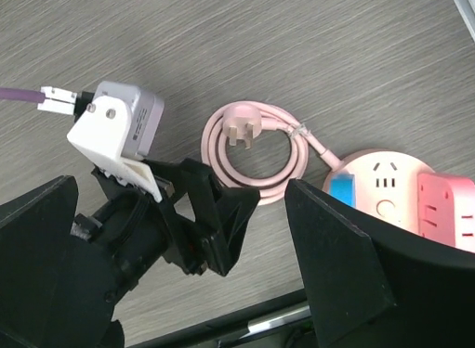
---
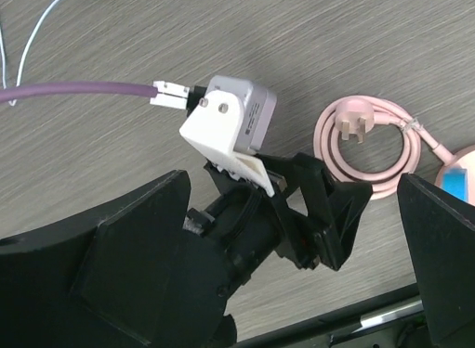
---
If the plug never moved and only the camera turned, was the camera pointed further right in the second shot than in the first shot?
no
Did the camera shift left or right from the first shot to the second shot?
left
